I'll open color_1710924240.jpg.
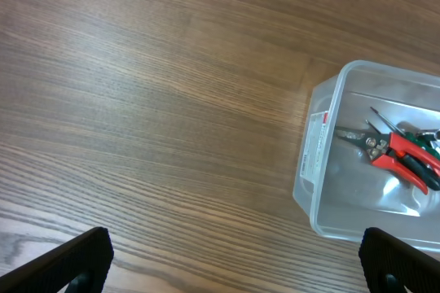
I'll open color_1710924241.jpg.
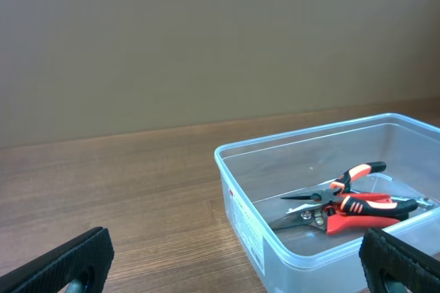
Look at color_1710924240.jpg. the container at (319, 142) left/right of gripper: right
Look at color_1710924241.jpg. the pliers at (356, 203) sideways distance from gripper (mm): right by 148
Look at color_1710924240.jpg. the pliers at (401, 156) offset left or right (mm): right by 220
